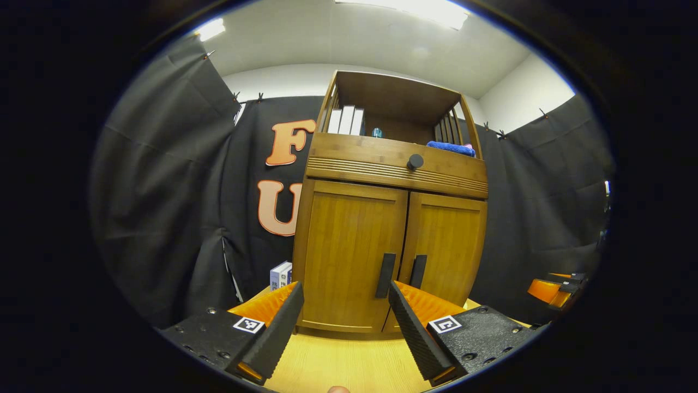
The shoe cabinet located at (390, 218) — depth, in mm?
442

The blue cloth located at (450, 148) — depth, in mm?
482

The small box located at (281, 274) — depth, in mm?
538

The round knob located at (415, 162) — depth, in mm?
413

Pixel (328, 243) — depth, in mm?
439

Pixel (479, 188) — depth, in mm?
432

